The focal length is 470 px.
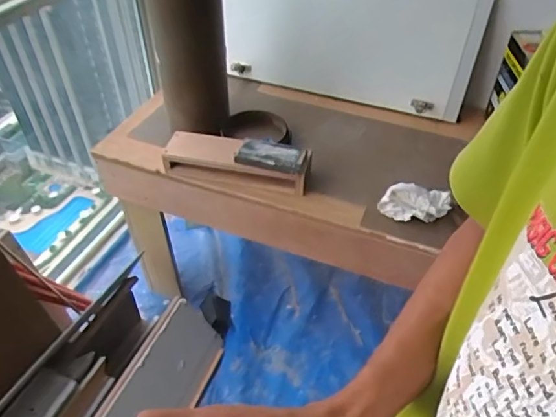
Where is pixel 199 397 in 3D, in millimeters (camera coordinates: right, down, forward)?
(-230, 551, 1362)

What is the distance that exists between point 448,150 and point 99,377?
108.7 cm

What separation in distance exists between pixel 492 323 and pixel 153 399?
1.237m

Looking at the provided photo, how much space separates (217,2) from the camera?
1.151m

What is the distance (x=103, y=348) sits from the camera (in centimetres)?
141.2

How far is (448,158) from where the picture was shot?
123.0 centimetres

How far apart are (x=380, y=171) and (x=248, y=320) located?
0.670 meters

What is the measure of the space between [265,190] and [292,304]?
62.0cm

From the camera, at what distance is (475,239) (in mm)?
386

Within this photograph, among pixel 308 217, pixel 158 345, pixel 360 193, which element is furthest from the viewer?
pixel 158 345

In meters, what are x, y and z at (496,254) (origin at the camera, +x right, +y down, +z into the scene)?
(0.124, 0.026, 0.266)

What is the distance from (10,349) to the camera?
125.3 cm

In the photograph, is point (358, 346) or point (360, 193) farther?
point (358, 346)

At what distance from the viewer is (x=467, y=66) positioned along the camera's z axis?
1.310 m

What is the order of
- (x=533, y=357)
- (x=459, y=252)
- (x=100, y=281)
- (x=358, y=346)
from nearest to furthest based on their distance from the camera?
(x=533, y=357) → (x=459, y=252) → (x=358, y=346) → (x=100, y=281)

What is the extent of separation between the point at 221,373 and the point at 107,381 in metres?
0.336

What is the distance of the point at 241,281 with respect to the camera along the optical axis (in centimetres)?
161.2

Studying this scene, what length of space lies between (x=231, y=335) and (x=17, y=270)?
0.654m

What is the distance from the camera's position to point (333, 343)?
4.978ft

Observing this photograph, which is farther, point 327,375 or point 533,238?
point 327,375

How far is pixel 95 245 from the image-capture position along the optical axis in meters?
1.685

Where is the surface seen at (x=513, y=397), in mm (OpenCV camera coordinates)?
(110, 89, 220)

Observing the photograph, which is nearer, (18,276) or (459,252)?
(459,252)
